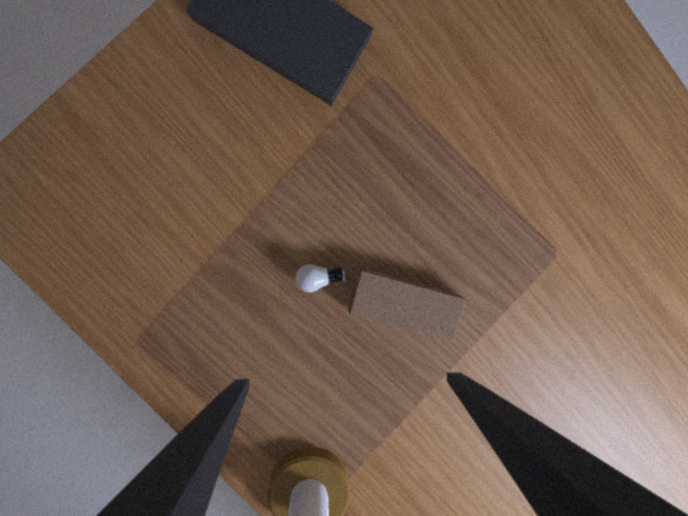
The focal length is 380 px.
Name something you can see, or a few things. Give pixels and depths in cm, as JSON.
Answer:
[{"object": "bulb", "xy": [317, 276], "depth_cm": 38.7}, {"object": "box", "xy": [280, 22], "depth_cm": 36.0}]

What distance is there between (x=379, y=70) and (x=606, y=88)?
0.811ft

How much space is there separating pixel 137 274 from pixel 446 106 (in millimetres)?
371

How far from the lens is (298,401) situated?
1.408 feet

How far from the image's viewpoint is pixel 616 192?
42.8 centimetres

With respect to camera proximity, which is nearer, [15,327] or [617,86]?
[617,86]

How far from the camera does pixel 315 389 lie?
0.429m

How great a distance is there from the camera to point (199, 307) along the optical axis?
0.408 metres

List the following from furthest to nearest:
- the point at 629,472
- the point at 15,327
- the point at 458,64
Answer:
the point at 15,327 > the point at 629,472 > the point at 458,64

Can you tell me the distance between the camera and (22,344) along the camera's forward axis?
105.7cm

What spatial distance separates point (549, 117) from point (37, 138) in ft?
1.742

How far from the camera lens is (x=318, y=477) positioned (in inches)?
16.55

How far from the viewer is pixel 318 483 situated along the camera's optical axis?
41.7 cm

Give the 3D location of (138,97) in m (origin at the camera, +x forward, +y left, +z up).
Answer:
(0.379, 0.208, 0.162)

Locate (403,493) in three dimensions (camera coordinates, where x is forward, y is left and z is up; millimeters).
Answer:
(453, -69, -273)

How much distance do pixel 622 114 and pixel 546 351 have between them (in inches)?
10.76

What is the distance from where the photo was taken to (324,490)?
415mm

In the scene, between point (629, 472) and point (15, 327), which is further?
point (15, 327)
